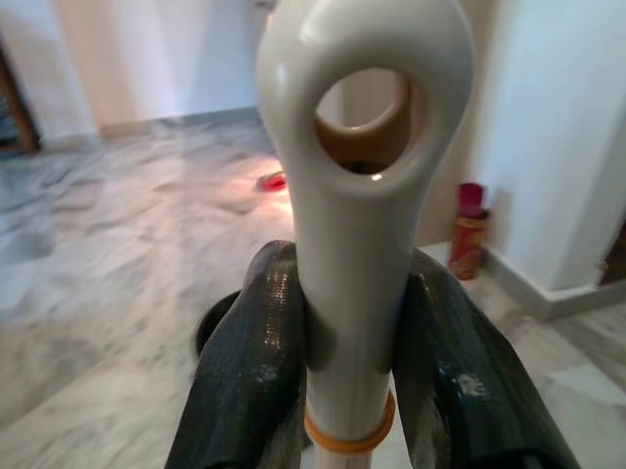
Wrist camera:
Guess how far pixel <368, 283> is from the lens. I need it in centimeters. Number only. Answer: 6.7
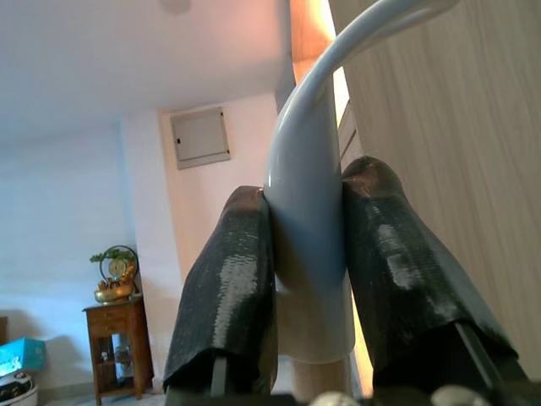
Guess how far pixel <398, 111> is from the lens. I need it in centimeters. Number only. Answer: 76.7
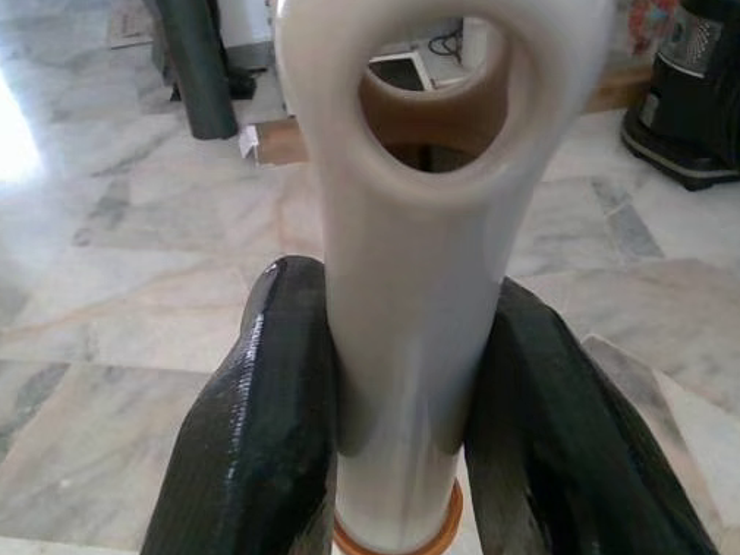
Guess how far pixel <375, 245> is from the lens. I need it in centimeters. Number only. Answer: 6.1
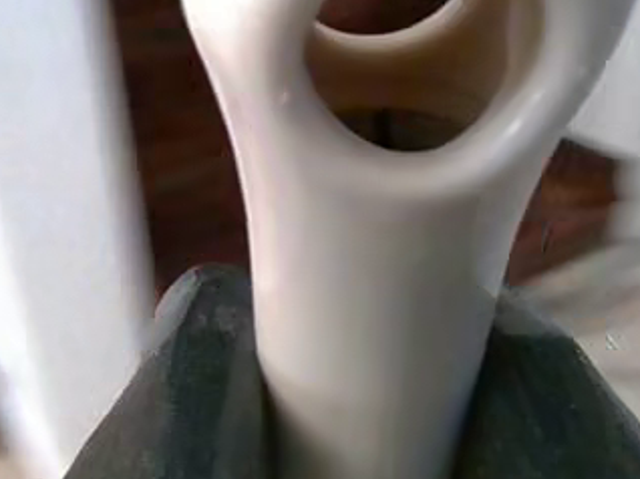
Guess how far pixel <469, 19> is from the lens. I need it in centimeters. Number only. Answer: 6.4
